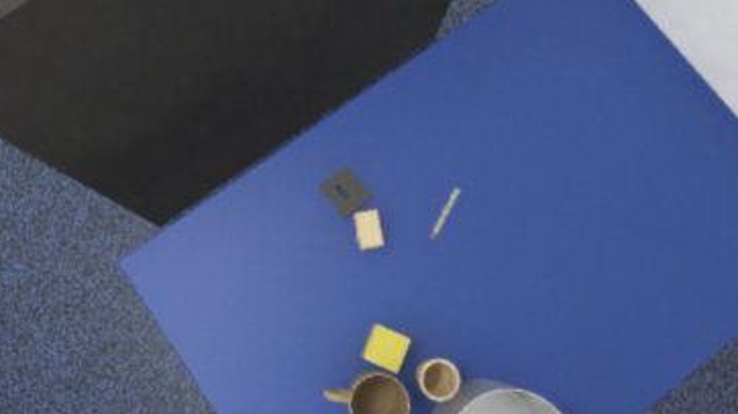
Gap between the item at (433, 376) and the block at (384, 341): 0.026 m
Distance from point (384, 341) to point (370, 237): 0.144 m
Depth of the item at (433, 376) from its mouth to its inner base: 0.070 m
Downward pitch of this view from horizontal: 80 degrees
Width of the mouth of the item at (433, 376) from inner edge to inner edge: 0.044 m
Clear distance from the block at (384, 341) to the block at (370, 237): 0.108 m
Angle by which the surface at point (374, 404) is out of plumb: 89 degrees
